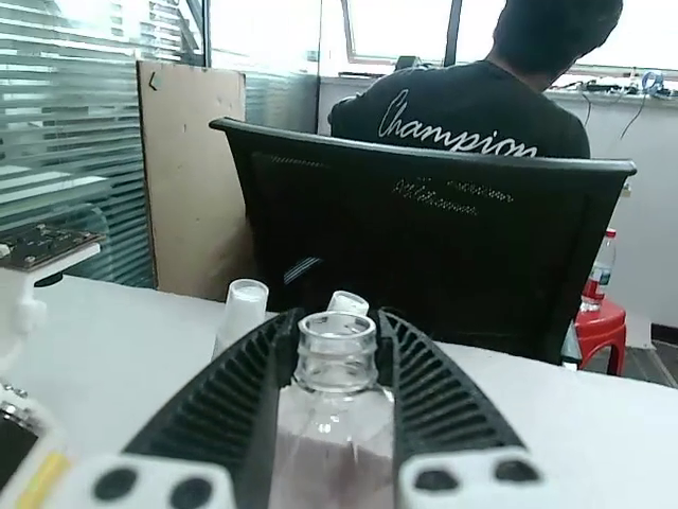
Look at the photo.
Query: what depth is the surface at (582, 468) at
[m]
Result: roughly 0.345 m
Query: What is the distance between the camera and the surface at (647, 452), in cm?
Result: roughly 35.9 cm
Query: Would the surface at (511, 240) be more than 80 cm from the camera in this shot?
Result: no
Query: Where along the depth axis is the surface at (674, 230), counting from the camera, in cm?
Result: roughly 184.0 cm
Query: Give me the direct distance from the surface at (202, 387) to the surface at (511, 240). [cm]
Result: roughly 50.7 cm
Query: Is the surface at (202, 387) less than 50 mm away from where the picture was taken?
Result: no
